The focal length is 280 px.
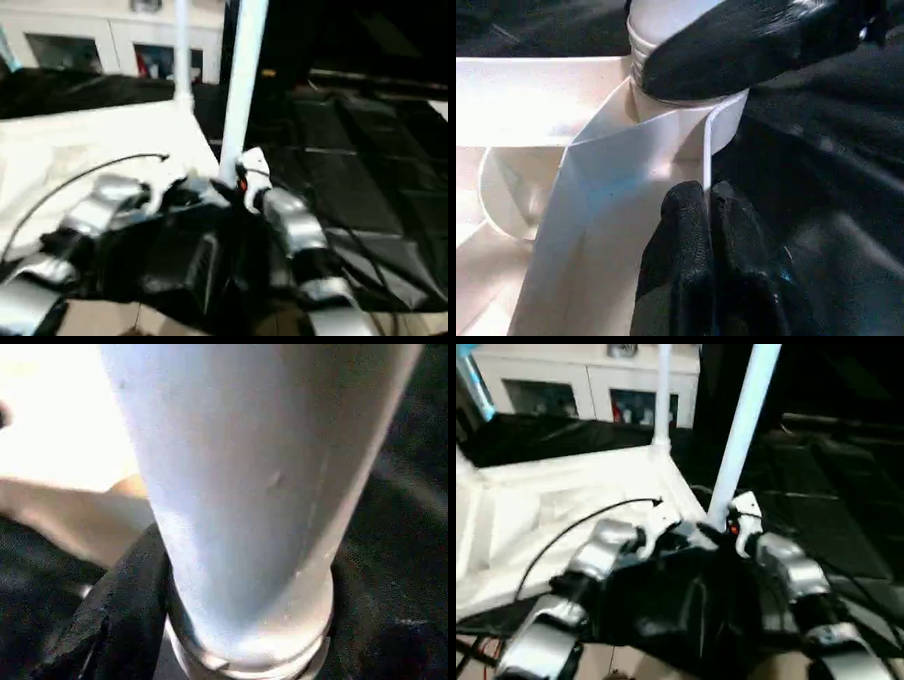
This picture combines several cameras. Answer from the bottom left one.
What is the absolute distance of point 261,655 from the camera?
77 millimetres
